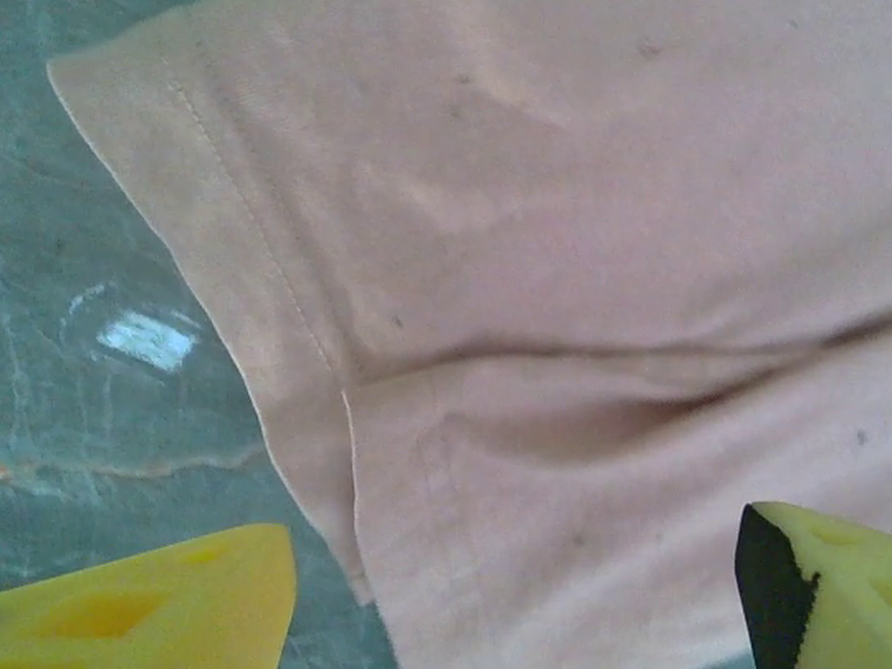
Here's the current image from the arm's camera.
Does the pink cloth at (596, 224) lie closer than 63 mm to the tips of the claw?
(A) No (B) Yes

(A) No

